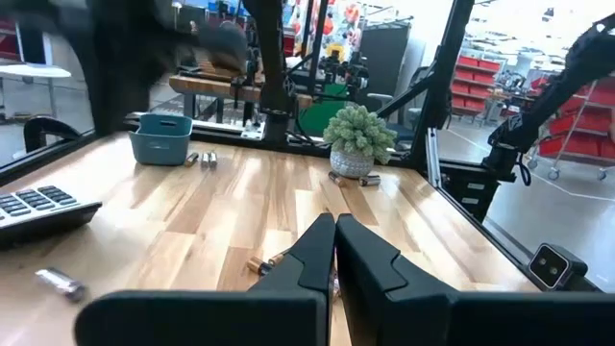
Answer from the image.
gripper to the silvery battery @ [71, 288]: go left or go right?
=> Left.
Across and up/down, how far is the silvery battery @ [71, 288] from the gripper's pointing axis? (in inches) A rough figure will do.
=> Left by 9 inches; down by 6 inches.
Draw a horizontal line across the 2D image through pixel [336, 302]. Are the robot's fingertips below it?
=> No.
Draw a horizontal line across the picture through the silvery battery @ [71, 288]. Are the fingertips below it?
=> No.
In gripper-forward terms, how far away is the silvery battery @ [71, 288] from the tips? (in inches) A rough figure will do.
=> 6 inches.
